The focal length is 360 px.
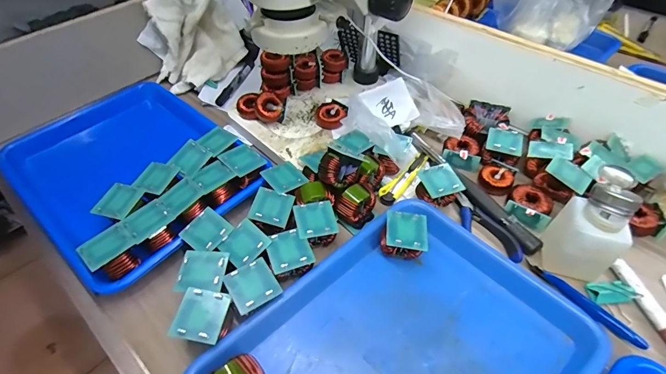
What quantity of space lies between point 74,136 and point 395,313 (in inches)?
21.79

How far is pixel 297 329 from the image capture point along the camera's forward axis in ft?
1.211

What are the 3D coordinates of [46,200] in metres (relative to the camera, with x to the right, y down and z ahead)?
(-0.461, 0.022, 0.578)

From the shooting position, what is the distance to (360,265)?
41.6cm

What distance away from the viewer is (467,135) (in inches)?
20.79

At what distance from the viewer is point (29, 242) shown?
127.3 centimetres

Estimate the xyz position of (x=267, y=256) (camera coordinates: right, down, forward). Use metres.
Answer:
(-0.070, 0.075, 0.387)

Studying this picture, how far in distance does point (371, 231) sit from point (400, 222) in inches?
1.40

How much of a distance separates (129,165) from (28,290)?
1007 mm

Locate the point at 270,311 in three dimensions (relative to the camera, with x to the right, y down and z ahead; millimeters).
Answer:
(-62, 124, 356)

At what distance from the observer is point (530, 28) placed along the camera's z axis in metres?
0.658

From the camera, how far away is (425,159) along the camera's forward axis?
0.530 metres

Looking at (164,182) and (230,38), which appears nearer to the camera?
(164,182)

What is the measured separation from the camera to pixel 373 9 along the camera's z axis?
1.587 ft

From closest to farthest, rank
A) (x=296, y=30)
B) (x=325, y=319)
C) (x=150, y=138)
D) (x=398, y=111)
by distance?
1. (x=325, y=319)
2. (x=296, y=30)
3. (x=398, y=111)
4. (x=150, y=138)

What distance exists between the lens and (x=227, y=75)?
668 mm

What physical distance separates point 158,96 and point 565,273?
2.173 ft

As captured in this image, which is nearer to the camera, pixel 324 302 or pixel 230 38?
pixel 324 302

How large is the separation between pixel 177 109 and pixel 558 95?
0.621 meters

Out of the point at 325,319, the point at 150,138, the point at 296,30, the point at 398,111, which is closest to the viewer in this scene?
the point at 325,319

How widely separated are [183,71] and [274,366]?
521 mm

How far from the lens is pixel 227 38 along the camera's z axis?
26.25 inches

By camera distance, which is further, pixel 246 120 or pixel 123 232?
pixel 246 120
